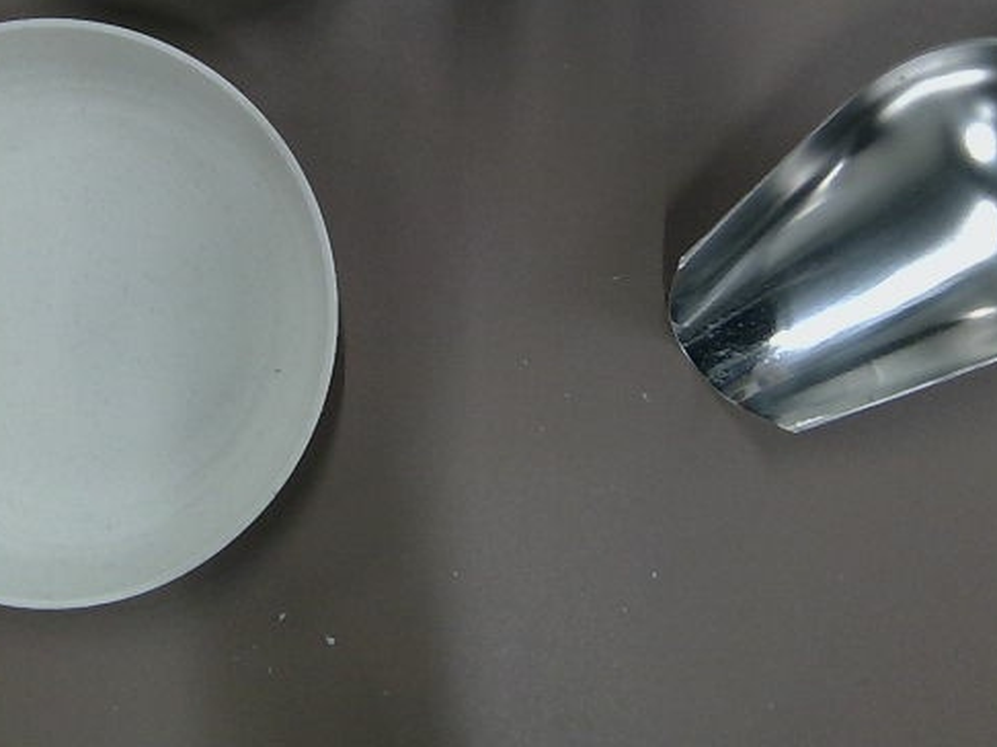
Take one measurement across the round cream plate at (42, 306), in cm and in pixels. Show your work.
True size ≈ 20.4 cm
Edge pixels: (58, 19), (58, 608)
Apparent size = 608 - 19 = 589 px
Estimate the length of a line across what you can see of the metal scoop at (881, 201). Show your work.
True size ≈ 9.4 cm
Edge pixels: (846, 103), (945, 377)
Apparent size = sqrt((945 - 846)^2 + (377 - 103)^2) = 291 px
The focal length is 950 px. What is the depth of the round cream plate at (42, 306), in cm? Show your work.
Depth = focal length * true size / apparent size = 950 * 20.4 / 589 = 32.9 cm
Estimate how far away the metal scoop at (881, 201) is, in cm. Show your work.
Depth = focal length * true size / apparent size = 950 * 9.4 / 291 = 30.7 cm
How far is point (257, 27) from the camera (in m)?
0.345
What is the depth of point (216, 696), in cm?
34.6
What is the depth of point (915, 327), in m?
0.311
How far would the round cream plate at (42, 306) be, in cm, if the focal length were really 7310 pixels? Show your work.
Depth = focal length * true size / apparent size = 7310 * 20.4 / 589 = 253.2 cm
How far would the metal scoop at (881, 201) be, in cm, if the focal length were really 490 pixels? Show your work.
Depth = focal length * true size / apparent size = 490 * 9.4 / 291 = 15.8 cm
